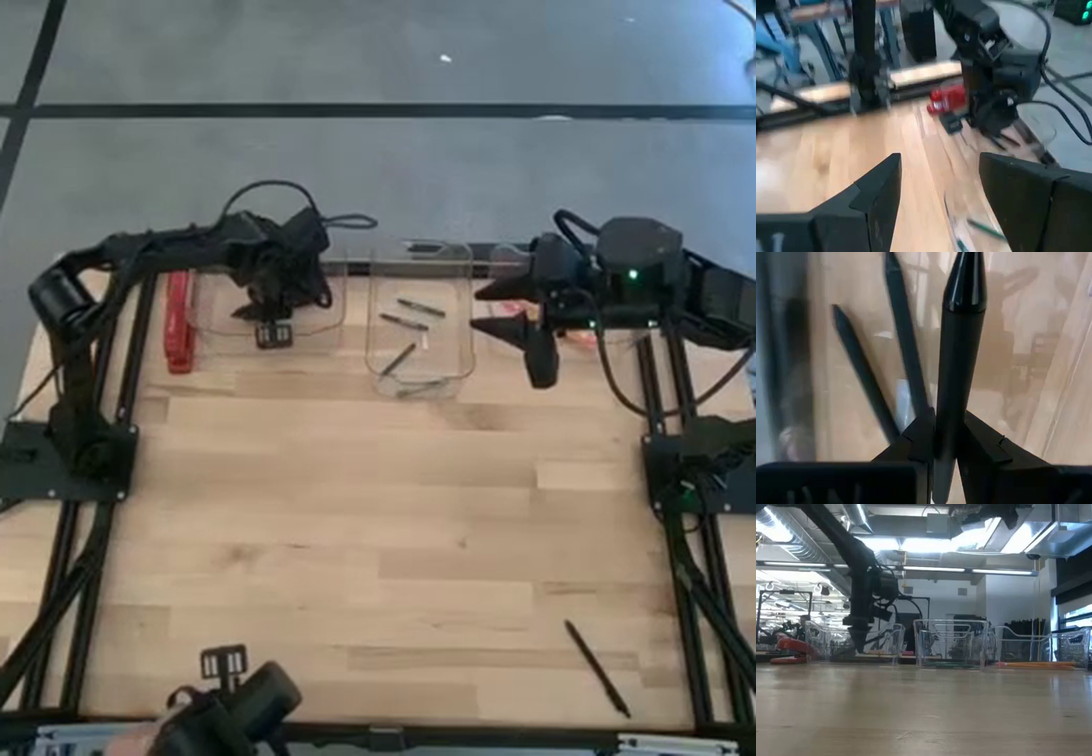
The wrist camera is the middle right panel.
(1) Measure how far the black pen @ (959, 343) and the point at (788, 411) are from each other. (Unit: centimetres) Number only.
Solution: 14
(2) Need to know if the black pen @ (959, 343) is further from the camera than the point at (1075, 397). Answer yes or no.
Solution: no
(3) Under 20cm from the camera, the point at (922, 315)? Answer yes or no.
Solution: yes
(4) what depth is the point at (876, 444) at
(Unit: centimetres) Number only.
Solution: 16
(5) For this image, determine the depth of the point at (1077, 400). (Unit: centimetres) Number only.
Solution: 13
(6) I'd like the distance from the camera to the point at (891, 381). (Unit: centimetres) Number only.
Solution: 14
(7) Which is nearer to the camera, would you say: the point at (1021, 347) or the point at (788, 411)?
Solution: point at (1021, 347)
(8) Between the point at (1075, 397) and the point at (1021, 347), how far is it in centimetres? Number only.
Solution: 4
